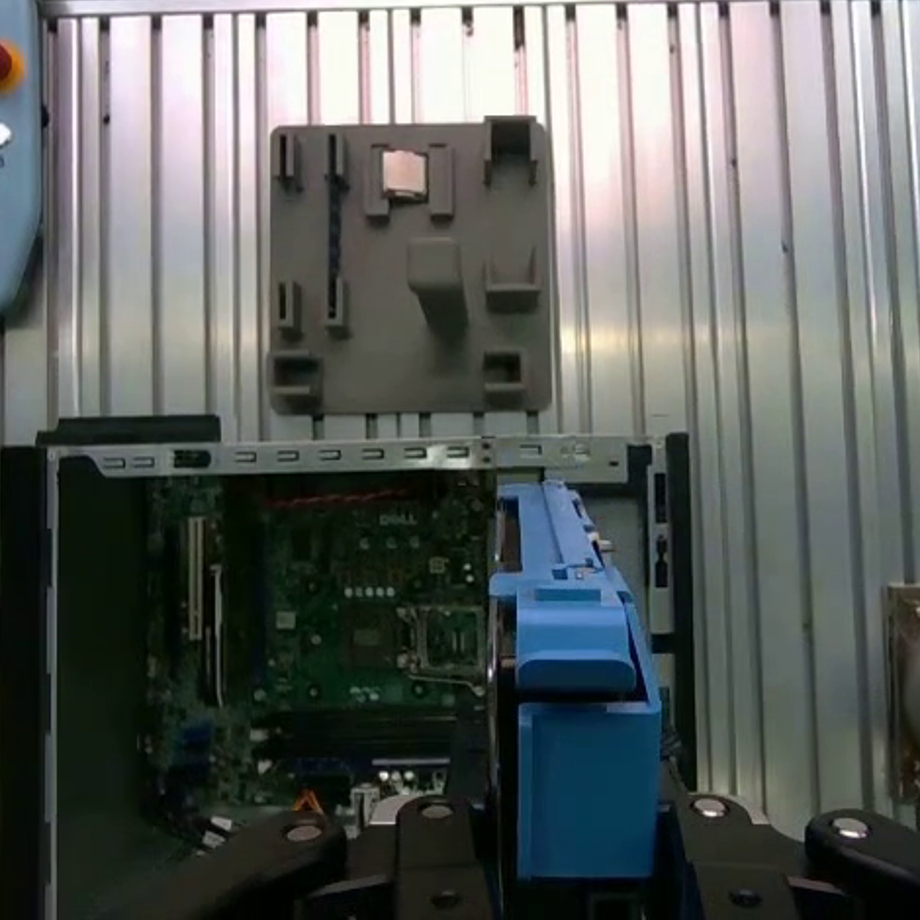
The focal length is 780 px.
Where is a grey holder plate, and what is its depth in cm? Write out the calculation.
Pixel: (419, 224)
Edge pixels: (407, 125), (411, 413)
Span in pixels = √((411 - 407)² + (413 - 125)²) = 288 px
Real span ≈ 21.7 cm
Depth = focal length × real span / span in pixels = 780 × 21.7 / 288 = 58.8 cm
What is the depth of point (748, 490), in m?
0.58
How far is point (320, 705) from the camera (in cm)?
54.6
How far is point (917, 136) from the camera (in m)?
0.60
